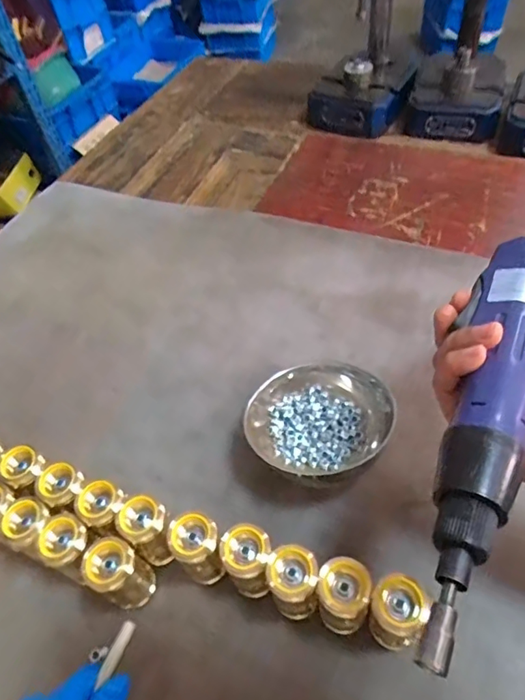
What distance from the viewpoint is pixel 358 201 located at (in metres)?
0.596

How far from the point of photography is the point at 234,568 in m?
0.306

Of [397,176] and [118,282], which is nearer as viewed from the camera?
[118,282]

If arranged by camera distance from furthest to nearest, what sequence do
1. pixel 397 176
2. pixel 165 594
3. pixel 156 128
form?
pixel 156 128, pixel 397 176, pixel 165 594

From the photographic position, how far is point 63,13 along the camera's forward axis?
1.414 meters

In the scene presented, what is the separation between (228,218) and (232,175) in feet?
0.426

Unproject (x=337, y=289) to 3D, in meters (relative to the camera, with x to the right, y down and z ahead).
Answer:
(0.075, -0.060, 0.495)

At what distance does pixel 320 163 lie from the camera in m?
0.636

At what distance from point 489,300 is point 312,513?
196 mm

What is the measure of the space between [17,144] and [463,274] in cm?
125.4

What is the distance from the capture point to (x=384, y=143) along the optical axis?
679 millimetres

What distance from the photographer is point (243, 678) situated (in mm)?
315

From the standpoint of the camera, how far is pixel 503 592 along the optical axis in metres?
0.326

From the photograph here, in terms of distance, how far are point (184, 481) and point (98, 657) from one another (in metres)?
0.129

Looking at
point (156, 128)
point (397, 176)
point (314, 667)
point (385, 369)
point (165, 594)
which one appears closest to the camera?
point (314, 667)

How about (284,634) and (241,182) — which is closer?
(284,634)

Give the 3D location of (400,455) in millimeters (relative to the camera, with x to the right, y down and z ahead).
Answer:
(110, 84, 397)

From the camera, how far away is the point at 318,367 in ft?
1.349

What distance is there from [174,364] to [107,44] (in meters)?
1.488

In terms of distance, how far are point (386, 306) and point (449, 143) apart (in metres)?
0.328

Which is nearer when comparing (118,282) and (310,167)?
(118,282)

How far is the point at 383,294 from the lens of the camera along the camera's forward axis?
49.4 centimetres

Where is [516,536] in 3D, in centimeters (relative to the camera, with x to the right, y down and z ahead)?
(17.4, 12.7, 34.1)
